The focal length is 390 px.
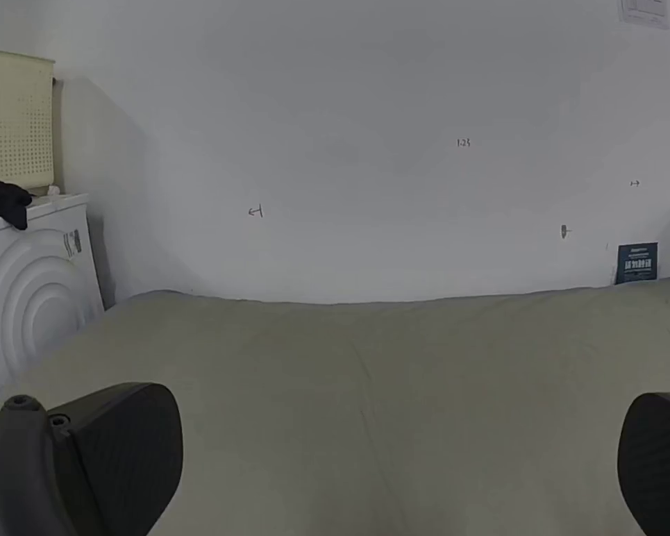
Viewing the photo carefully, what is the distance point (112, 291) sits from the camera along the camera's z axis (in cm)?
138.3

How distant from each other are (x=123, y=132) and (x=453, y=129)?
109.2cm

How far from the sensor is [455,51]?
0.981 meters

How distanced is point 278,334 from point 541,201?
0.853m

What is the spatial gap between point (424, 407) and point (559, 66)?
1.034 metres

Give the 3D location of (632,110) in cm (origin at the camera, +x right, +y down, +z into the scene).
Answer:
(94.3, -48.7, 93.7)

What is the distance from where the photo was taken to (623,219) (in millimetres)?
1049

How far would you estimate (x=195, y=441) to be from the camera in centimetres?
60.5

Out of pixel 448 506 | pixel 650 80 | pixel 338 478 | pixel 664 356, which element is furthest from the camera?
pixel 650 80

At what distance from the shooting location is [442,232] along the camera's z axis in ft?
3.753

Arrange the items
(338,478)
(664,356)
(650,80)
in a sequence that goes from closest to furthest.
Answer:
(338,478), (664,356), (650,80)

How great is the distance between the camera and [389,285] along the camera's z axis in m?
1.215

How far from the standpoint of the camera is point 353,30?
100.5 cm

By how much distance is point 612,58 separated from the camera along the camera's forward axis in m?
0.899

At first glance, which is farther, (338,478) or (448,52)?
(448,52)

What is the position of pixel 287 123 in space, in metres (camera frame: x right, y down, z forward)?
(-0.152, -0.421, 1.115)

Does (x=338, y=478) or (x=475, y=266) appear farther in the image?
(x=475, y=266)

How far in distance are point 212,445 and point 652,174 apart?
1.433 m

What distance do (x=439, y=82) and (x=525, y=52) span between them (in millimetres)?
290

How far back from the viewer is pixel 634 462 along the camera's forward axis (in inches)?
2.62

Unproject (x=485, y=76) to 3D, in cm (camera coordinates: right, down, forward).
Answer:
(42.9, -55.5, 99.0)

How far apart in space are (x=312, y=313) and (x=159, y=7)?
111.1 cm

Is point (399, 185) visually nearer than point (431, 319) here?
No
